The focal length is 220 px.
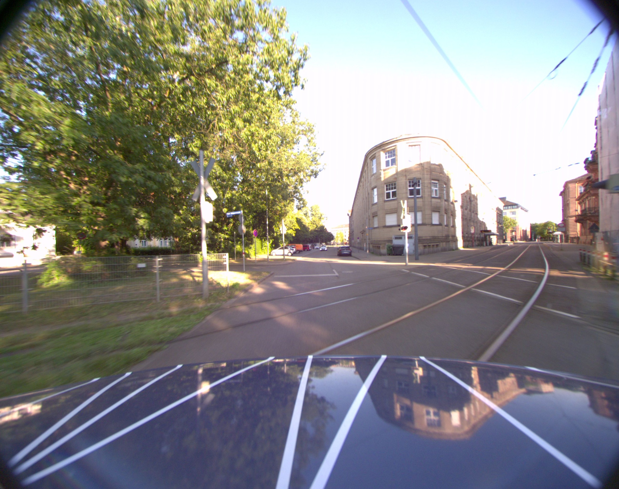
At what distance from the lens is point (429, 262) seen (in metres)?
18.1

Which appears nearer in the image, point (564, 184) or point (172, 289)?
point (172, 289)

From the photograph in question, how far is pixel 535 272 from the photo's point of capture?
35.4 ft

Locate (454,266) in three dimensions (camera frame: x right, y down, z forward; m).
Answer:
(9.43, 1.28, 14.21)

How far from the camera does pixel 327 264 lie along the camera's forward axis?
60.6 feet

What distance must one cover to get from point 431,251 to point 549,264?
465 inches

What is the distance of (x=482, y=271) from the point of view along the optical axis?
11553 millimetres

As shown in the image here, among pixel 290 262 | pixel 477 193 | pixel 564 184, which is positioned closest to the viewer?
pixel 290 262

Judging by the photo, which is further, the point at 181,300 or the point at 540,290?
the point at 540,290

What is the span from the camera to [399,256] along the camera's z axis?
24.7 metres

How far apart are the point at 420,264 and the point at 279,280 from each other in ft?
38.8

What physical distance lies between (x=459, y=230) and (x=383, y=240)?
15807 millimetres

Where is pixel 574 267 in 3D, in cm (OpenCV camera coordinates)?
(1568, 120, 1294)

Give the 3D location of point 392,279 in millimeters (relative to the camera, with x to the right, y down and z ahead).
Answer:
(3757, 1474, 10010)

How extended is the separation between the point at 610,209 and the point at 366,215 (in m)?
27.1

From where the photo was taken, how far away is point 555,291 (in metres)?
6.90

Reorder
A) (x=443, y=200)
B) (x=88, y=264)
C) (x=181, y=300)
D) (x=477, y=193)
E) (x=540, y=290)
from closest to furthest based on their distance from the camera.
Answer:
1. (x=181, y=300)
2. (x=540, y=290)
3. (x=88, y=264)
4. (x=443, y=200)
5. (x=477, y=193)

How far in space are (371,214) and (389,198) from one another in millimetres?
6166

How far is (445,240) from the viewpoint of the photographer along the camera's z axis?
30.2 meters

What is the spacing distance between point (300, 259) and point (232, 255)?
8.62 meters

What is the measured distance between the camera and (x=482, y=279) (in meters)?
9.34

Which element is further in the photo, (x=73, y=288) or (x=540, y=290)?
(x=73, y=288)

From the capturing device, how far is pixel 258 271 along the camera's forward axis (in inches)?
580
